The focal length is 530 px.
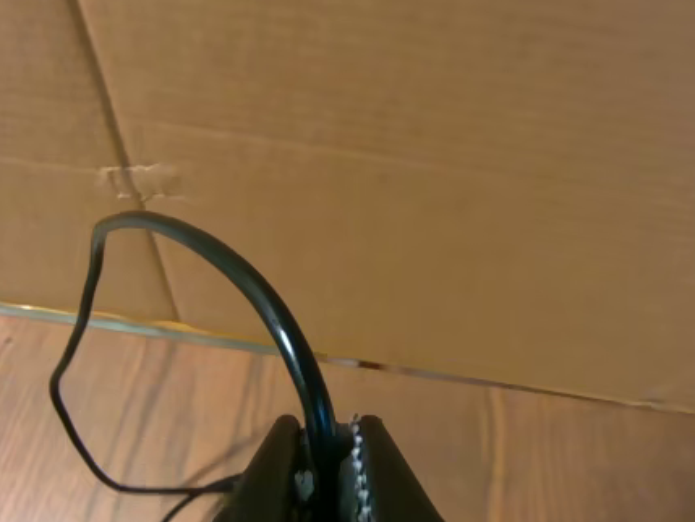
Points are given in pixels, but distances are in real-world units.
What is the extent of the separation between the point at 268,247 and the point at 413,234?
0.299ft

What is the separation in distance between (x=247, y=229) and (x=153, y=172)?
0.204 feet

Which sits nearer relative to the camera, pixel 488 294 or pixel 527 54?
pixel 527 54

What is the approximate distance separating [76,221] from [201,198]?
0.094 metres

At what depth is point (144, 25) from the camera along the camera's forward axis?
21.2 cm

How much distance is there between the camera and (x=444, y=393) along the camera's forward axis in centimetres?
43.3

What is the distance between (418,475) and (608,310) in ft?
0.586

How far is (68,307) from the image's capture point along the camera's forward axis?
0.422 meters

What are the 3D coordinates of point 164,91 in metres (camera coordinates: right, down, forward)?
(-0.084, -0.078, 0.239)

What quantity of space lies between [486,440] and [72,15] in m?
0.385

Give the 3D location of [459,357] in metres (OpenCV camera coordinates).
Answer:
(0.087, 0.075, 0.415)

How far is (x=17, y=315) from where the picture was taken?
0.430 metres

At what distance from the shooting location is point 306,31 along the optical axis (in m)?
0.207

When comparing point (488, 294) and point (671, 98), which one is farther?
point (488, 294)

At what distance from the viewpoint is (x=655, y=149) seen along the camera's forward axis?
9.28 inches

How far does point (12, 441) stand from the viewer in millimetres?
371

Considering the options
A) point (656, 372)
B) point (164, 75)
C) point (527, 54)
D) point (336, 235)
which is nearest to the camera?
point (527, 54)

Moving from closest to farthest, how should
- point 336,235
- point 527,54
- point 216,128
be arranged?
1. point 527,54
2. point 216,128
3. point 336,235

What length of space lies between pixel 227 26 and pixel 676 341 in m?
0.343

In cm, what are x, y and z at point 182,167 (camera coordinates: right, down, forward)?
(-8.8, -5.0, 27.8)

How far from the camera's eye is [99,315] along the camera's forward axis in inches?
16.82

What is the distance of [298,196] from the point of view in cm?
28.6

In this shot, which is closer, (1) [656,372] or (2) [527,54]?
(2) [527,54]
